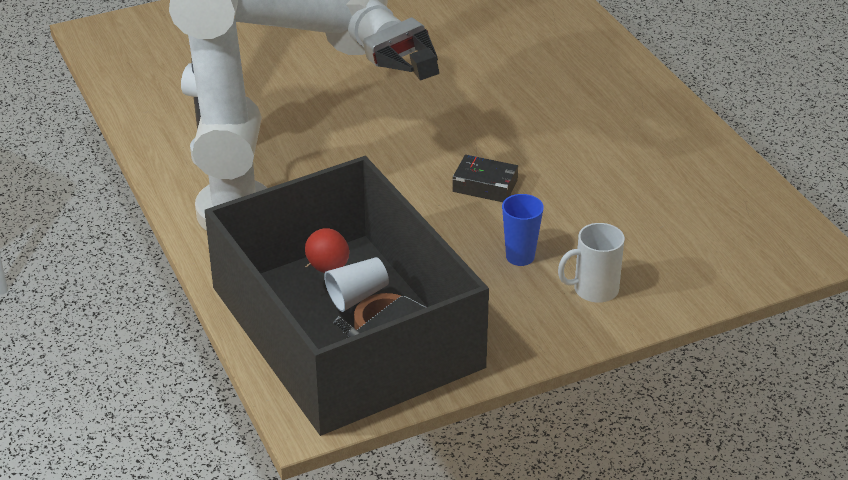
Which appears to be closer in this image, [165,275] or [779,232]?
[779,232]

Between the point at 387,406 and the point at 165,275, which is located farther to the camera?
the point at 165,275

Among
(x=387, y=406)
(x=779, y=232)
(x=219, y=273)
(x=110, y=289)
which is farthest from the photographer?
(x=110, y=289)

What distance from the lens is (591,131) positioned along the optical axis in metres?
3.018

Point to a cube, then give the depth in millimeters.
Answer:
(424, 64), 2579 millimeters

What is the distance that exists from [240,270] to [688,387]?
50.29 inches

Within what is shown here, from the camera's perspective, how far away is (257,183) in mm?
2832

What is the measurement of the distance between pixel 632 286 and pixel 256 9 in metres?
0.787

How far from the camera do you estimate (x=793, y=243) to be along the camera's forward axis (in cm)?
275.4

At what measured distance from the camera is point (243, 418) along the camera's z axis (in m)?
3.310

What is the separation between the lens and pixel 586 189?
2876 mm

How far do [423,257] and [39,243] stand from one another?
1.514m

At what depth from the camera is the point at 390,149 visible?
2.972 m

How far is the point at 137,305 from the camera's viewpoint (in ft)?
11.775

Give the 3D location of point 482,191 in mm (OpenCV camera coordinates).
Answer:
(107, -88, 2844)

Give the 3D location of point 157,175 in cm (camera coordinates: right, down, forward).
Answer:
(-49.7, -12.0, 290.8)

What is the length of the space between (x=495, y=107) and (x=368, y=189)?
496mm

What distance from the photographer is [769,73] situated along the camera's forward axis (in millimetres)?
4340
